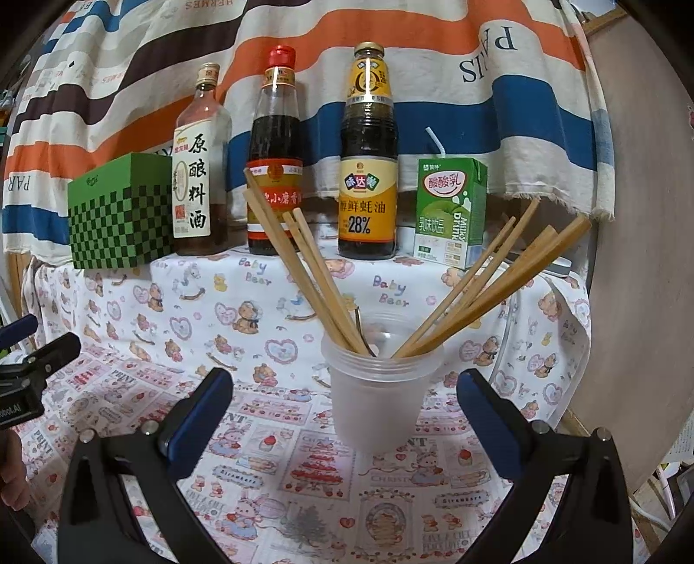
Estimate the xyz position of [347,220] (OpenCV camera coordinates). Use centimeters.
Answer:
(0.2, -6.9, 24.6)

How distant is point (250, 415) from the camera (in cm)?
23.4

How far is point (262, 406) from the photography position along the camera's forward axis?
0.25 metres

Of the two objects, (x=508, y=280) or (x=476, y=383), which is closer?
(x=476, y=383)

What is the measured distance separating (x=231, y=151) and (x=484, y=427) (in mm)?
342

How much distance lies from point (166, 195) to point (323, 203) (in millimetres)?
209

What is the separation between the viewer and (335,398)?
0.660 feet

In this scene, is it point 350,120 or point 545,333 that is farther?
point 545,333

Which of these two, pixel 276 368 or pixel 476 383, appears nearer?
pixel 476 383

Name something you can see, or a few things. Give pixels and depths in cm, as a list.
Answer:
- frosted plastic cup (381, 398): 17.3 cm
- worktop (268, 477): 16.5 cm

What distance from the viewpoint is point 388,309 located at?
244 millimetres

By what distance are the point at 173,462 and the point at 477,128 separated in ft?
1.19

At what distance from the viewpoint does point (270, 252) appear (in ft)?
0.88

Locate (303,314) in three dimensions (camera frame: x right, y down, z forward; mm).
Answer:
(-41, 21, 257)

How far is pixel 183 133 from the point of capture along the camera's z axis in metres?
0.23

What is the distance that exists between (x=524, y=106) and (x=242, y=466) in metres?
0.39

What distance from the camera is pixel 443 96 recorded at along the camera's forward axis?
0.23 m

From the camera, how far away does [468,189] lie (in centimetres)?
21.0
